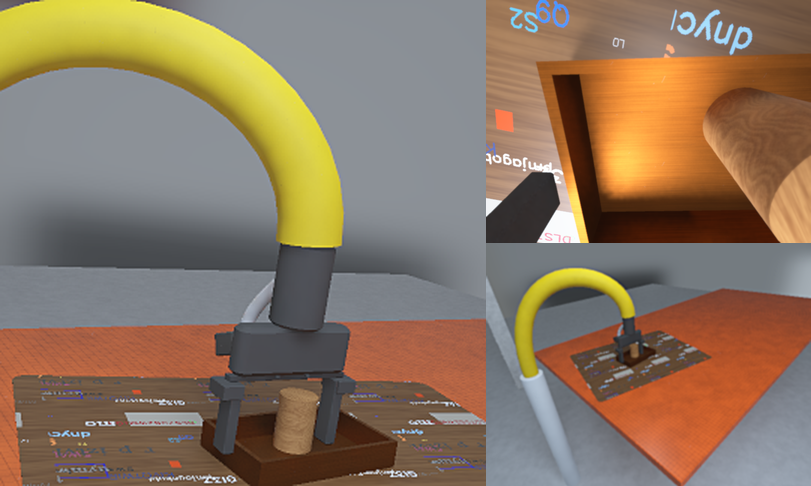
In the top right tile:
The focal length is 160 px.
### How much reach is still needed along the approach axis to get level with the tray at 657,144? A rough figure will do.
0.02 metres

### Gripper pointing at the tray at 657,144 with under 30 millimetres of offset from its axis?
yes

